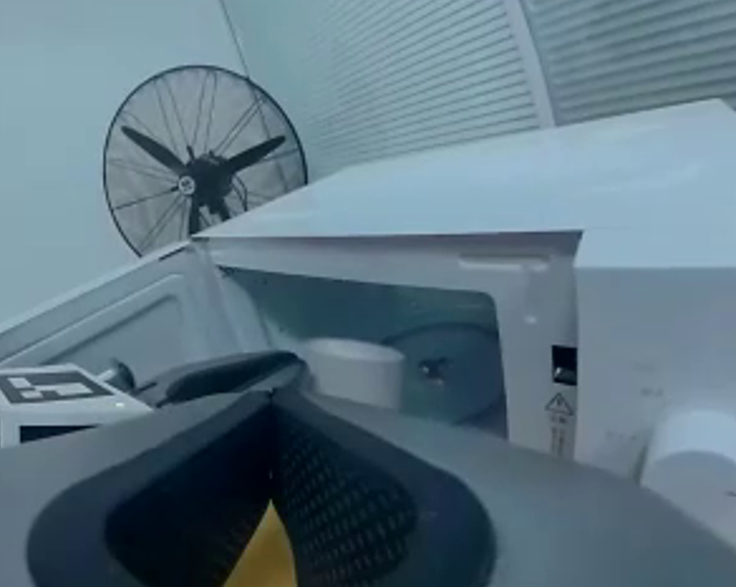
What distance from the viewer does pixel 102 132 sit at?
45.48 inches

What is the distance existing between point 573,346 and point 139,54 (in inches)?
67.81

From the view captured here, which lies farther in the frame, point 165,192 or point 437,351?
point 165,192

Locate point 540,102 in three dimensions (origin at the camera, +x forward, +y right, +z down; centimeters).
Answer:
(65.3, 33.9, -33.7)

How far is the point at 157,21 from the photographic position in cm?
116.8

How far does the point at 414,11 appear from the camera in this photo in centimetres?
71.7

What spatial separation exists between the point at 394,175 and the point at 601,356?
0.280m

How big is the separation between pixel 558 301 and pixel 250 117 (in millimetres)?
1133

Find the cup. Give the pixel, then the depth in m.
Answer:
(356, 376), 0.269 m

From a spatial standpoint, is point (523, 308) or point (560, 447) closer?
point (523, 308)

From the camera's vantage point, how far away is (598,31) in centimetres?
51.9

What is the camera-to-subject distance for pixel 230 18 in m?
1.189

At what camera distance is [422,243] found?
0.196 meters

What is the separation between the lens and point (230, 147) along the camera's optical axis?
3.693 ft

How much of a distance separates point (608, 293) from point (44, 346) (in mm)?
355

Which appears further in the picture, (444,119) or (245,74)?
(245,74)

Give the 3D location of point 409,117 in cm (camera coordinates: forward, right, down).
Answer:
(89.9, 11.8, -43.2)

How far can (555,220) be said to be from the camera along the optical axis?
15.9 centimetres
